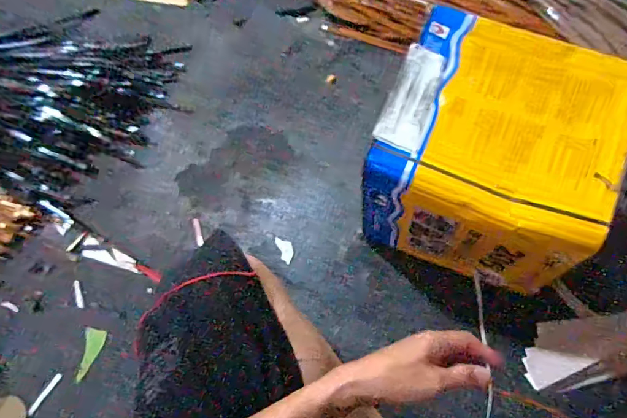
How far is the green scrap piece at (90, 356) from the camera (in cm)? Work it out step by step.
Endpoints: (91, 327), (79, 382)
Actual size ≈ 8.1 cm
Size in the image = sqrt((91 - 79)^2 + (382 - 327)^2) = 56 px
Focal length ≈ 430 px
Distance = focal length * actual size / size in the image = 430 * 8.1 / 56 = 62.2 cm
